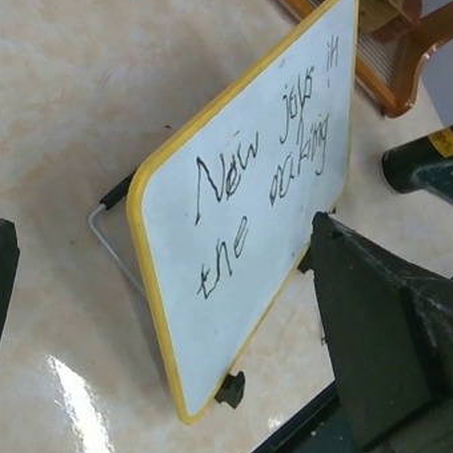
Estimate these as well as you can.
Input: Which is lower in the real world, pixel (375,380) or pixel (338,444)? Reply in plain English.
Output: Pixel (338,444) is lower.
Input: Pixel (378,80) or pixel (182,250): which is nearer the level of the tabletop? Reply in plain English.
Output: Pixel (378,80) is lower.
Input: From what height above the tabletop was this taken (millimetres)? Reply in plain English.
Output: It's 336 millimeters up.
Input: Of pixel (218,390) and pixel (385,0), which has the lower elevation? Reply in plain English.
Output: Pixel (218,390) is lower.
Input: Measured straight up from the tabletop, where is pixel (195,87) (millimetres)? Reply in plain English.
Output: Its height is 0 millimeters.
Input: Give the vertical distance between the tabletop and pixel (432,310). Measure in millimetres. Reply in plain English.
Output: Its height is 287 millimeters.
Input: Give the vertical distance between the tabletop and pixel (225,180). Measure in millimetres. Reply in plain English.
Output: Its height is 118 millimeters.
